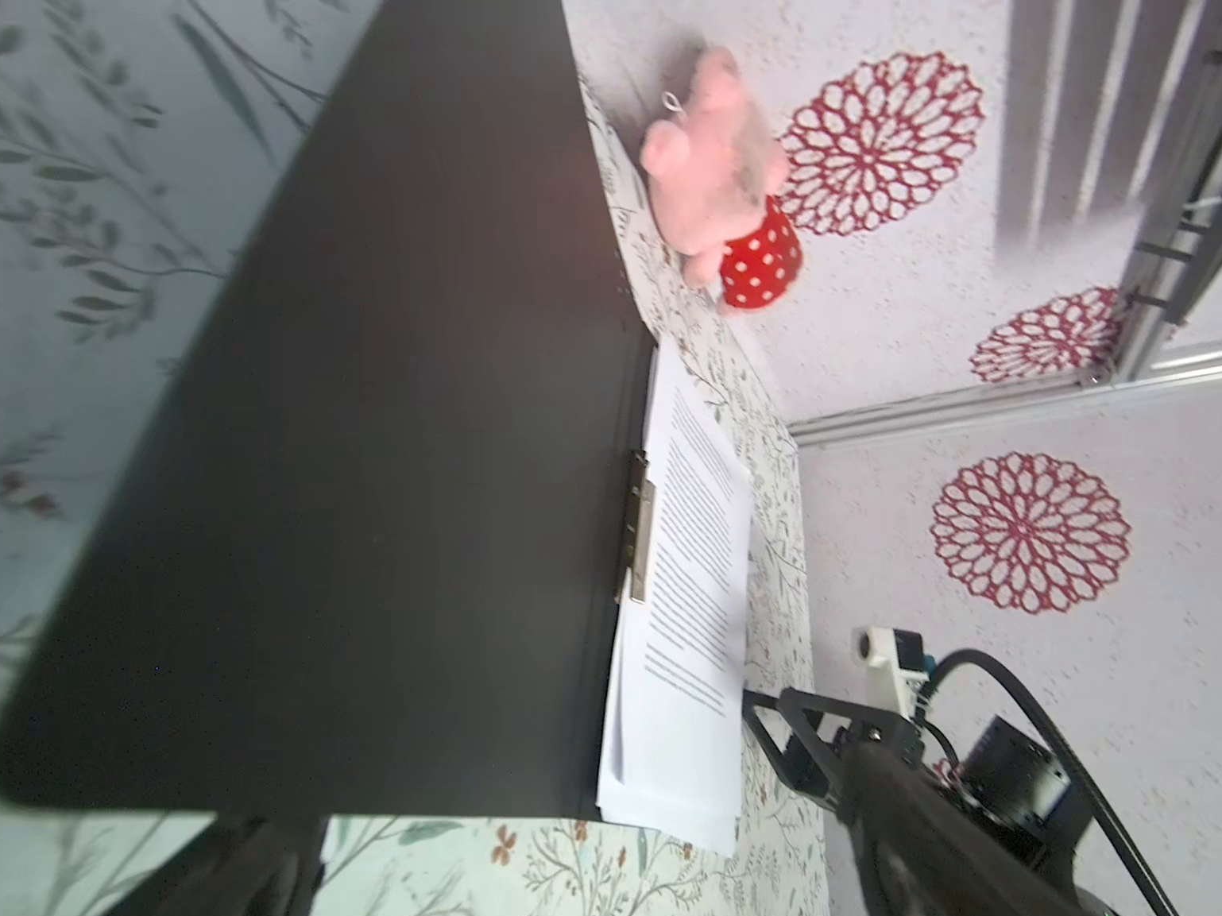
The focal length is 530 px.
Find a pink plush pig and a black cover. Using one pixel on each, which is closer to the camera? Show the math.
Pink plush pig: pixel (715, 160), depth ≈ 40.0 cm
Black cover: pixel (329, 633), depth ≈ 16.5 cm
Compare the depths: 16.5 < 40.0
Closer: black cover
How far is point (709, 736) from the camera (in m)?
0.408
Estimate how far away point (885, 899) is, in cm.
8.4
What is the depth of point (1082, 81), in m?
0.412
